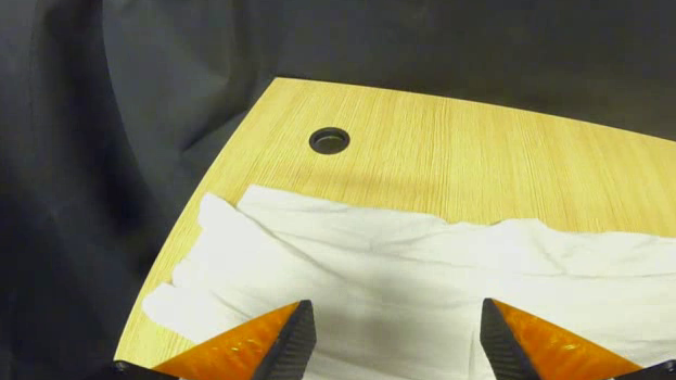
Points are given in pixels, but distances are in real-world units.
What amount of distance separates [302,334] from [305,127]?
1.317 feet

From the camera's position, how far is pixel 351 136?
0.476m

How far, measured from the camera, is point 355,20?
0.433 metres

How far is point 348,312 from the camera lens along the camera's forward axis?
12.25 inches

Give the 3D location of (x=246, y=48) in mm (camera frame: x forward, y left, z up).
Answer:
(497, 153, 248)

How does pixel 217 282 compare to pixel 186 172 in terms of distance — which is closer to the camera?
pixel 217 282

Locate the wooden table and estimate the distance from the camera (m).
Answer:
(508, 157), 0.431 m

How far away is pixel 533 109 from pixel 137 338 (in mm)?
648

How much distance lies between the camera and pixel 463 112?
1.648 ft

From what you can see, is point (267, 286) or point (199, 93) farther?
point (199, 93)

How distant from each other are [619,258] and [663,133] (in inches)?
13.55

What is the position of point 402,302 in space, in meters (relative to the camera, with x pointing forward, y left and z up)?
(0.313, -0.057, -0.123)

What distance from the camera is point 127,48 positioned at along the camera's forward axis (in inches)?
15.48

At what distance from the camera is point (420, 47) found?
0.444m

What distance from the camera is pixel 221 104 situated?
51.1 centimetres

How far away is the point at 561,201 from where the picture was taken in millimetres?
374

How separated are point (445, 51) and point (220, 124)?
369mm
